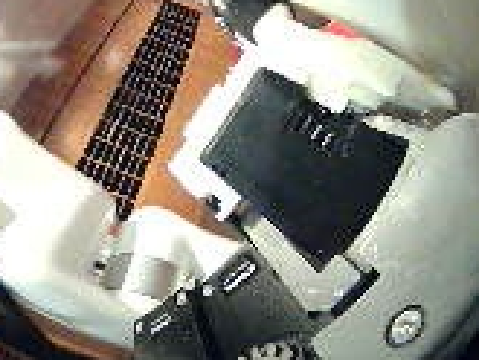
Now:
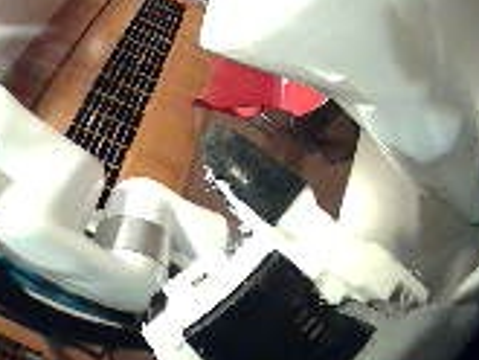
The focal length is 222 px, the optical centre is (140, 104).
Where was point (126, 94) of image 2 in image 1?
[145, 104]
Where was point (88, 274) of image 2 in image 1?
[91, 319]
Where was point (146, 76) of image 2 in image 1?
[164, 86]
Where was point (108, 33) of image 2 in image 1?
[125, 44]
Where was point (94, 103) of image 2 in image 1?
[114, 114]
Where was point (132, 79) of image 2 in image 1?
[149, 89]
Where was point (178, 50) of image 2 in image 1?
[195, 58]
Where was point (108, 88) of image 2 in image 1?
[127, 99]
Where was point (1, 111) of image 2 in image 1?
[2, 142]
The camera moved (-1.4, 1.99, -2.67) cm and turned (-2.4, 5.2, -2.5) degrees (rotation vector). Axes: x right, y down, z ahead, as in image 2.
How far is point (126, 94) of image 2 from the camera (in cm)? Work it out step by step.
Same point in image 1: (145, 104)
Lens distortion: small
With the camera's turn undone = (145, 104) rotated by (2.4, -5.2, 2.5) degrees = (125, 94)
Disparity in x = 125 - 126 = -1 px, too small to triangulate
Depth by eye ≈ 345.4 cm
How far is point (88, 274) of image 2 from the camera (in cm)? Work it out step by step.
Same point in image 1: (91, 319)
Lens distortion: too large to triangulate
Depth by eye ≈ 16.3 cm
